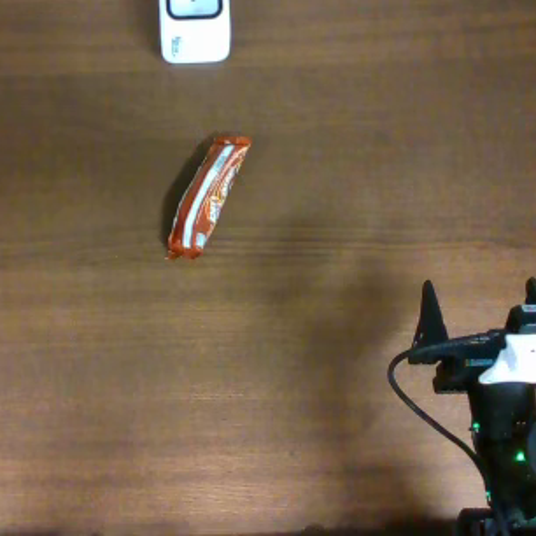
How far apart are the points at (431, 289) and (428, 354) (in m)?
0.07
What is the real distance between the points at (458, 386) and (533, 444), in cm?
13.7
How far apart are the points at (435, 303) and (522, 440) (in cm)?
16.2
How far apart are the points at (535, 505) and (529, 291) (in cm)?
22.4
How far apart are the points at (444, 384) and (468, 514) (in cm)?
11.5
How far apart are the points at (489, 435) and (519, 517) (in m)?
0.08
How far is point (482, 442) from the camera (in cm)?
70.4
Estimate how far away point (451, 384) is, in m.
0.73
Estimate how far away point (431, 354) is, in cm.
72.0
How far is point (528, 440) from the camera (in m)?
0.60
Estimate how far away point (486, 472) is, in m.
0.68
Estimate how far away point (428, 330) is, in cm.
71.8
